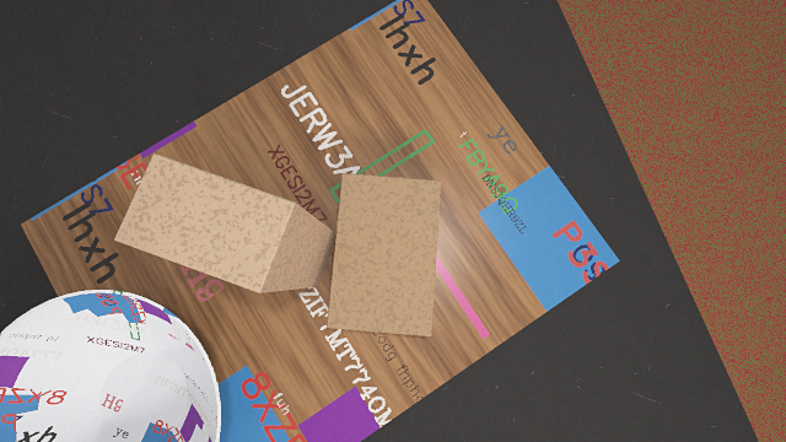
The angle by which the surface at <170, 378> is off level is 0 degrees.
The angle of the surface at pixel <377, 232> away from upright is 90 degrees.
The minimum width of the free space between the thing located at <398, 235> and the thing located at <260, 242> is 4 mm.
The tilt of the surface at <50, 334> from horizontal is 51 degrees.
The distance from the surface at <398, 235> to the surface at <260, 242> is 139 mm.
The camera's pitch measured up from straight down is 8 degrees.
